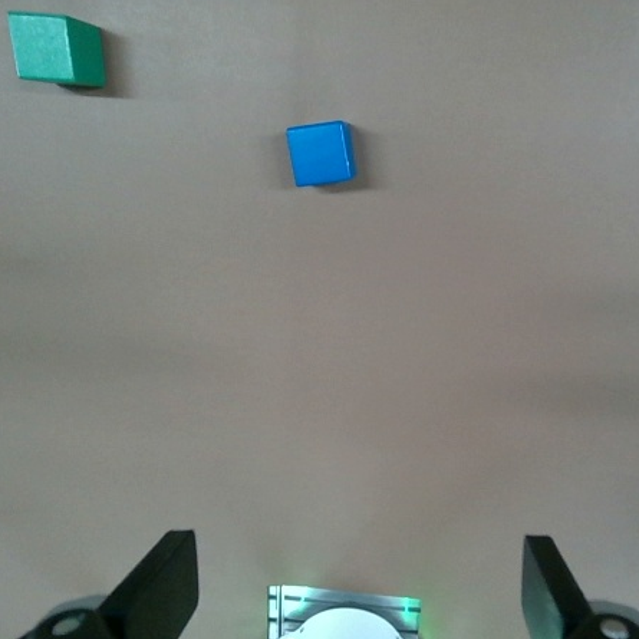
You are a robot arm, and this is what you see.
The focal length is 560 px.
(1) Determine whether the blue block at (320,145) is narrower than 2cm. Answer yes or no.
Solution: no
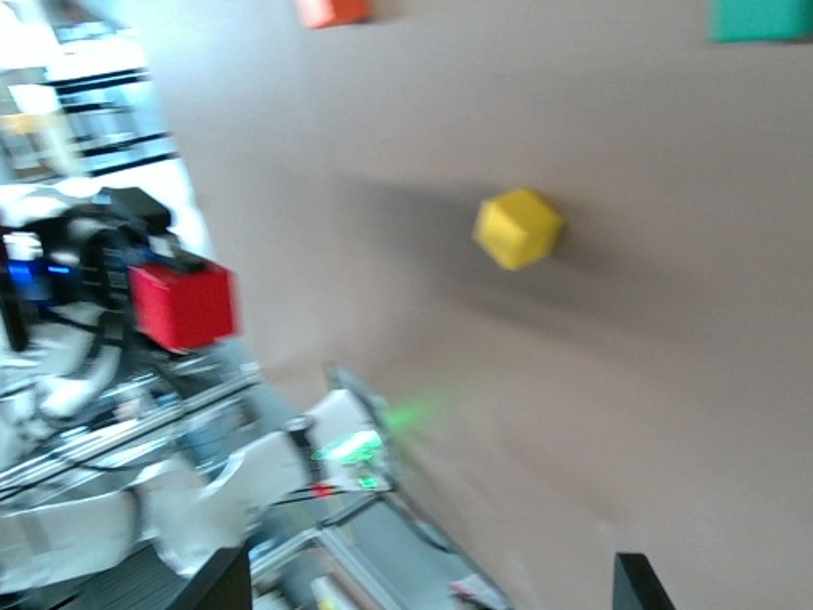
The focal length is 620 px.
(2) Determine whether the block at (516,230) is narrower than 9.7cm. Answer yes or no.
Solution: yes
